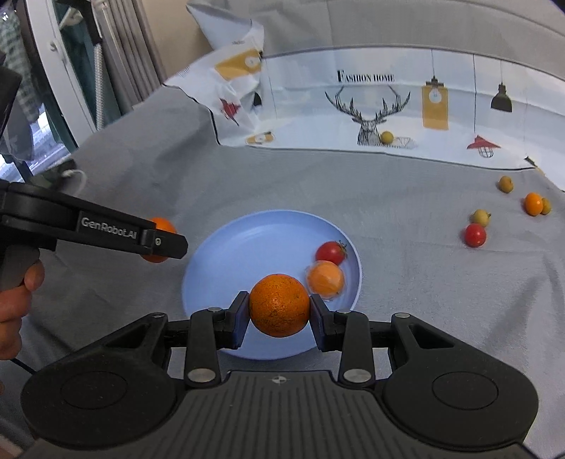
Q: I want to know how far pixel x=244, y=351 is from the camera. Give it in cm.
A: Approx. 23.1 cm.
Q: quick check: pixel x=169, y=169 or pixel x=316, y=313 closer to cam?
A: Pixel x=316, y=313.
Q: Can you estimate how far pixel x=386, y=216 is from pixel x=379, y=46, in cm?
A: Approx. 38.5 cm.
